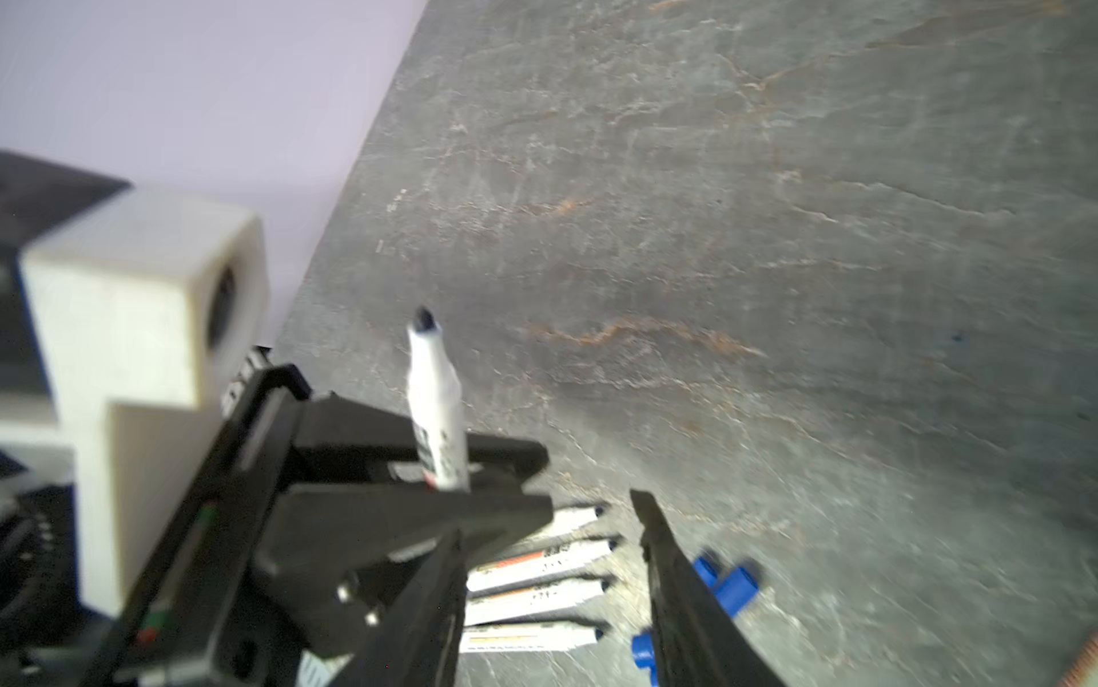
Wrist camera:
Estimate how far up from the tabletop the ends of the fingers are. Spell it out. Fifteen centimetres.
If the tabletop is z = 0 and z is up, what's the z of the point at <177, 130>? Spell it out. Seventeen centimetres.
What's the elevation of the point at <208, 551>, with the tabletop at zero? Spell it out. Twenty centimetres.
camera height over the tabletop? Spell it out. Twenty-four centimetres.
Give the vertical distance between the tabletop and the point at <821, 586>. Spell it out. Zero centimetres.
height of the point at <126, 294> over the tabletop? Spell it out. Twenty-three centimetres.
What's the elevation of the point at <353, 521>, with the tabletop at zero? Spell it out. Seventeen centimetres.
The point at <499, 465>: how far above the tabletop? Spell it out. Thirteen centimetres.
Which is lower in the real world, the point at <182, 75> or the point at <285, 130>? The point at <285, 130>.
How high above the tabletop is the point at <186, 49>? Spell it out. Nineteen centimetres.
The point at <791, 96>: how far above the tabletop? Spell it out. Zero centimetres.
